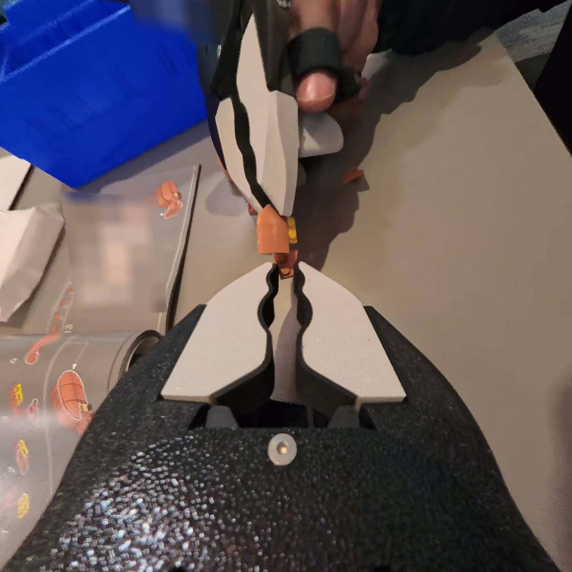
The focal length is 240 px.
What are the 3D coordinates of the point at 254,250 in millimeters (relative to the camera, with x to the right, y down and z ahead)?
(-27, -30, 205)

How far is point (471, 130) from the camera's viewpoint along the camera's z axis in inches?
7.77

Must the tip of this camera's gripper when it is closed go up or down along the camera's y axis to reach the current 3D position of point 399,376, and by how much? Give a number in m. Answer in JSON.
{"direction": "down", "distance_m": 0.036}

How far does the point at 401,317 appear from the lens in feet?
0.52

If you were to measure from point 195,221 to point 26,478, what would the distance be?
0.733 ft

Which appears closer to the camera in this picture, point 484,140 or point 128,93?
point 484,140

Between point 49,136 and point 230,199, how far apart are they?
19.6 cm

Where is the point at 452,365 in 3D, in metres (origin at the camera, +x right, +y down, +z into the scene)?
(0.099, 0.047, 0.142)

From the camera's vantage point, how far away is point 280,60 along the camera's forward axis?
11.3 centimetres

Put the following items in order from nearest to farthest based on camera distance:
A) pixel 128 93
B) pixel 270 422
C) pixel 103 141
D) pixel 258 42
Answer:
pixel 258 42 → pixel 270 422 → pixel 128 93 → pixel 103 141

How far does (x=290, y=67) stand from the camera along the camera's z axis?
11.8 centimetres

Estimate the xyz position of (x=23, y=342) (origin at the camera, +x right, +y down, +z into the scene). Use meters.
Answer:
(-0.198, 0.043, 0.181)

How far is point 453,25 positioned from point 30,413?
1.483ft

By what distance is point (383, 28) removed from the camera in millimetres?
189

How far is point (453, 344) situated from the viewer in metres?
0.15

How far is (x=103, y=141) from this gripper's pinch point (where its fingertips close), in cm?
27.8

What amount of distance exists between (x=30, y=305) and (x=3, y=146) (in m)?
0.16

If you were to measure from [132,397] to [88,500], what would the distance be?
0.068ft

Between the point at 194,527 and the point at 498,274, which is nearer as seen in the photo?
the point at 194,527

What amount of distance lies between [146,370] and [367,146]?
9.43 inches

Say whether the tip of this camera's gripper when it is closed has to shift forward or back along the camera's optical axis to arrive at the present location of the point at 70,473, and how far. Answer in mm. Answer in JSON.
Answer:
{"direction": "back", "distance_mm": 94}

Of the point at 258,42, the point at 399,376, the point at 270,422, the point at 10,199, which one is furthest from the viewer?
the point at 10,199

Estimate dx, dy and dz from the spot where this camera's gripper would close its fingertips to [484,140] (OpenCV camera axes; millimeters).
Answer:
(159, -105, 48)

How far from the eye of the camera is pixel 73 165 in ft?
0.89

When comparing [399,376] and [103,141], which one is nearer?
[399,376]

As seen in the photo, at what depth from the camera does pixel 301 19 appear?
12.8 cm

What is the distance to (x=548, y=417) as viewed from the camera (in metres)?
0.12
